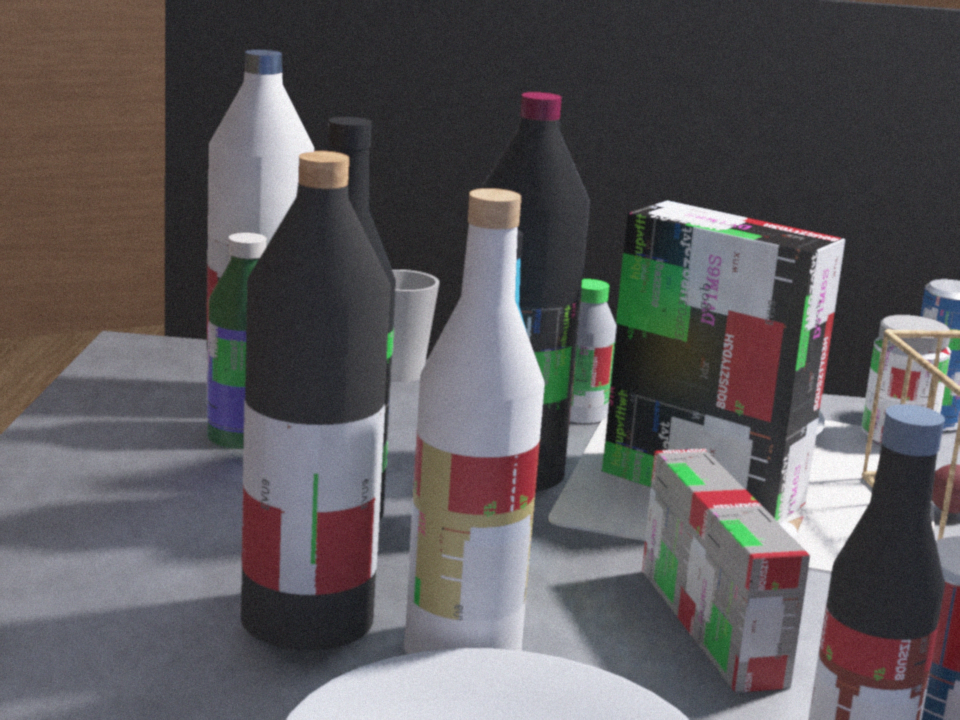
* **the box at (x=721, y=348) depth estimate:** 1221 mm.
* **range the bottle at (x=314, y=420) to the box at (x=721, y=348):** 391 mm.
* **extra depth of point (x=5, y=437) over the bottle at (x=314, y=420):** 345 mm.
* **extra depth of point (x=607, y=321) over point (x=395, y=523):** 200 mm.
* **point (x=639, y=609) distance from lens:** 1094 mm.
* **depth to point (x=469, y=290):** 938 mm.
